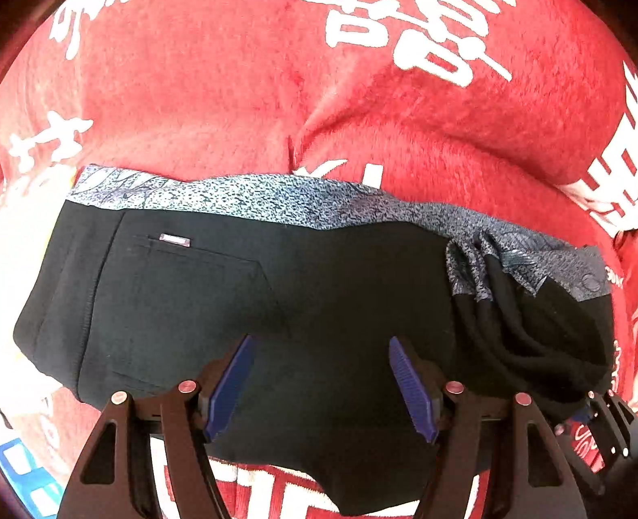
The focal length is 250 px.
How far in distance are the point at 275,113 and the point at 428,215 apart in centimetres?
20.9

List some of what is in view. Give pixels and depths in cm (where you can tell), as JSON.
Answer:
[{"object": "red plush blanket", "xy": [237, 96]}, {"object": "speckled blue-grey waistband", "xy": [254, 197], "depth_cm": 19.9}]

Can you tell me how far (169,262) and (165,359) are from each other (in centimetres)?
7.5

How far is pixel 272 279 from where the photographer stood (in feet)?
0.569

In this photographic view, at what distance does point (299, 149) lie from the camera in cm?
26.0

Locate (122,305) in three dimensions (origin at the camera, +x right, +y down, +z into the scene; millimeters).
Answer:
(-160, 35, 155)

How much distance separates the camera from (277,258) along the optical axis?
0.182 meters

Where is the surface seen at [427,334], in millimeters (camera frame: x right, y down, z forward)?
(70, 48, 147)

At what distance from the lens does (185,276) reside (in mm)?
167

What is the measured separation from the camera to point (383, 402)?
13.0 cm

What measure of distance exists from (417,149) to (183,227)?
256mm

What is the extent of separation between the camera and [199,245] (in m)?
0.182

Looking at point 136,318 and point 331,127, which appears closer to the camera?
point 136,318

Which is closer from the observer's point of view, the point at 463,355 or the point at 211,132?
the point at 463,355

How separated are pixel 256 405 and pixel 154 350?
7.9 centimetres

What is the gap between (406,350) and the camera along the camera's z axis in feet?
0.335

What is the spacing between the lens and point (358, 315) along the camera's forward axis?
6.31 inches

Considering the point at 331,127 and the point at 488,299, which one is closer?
the point at 488,299
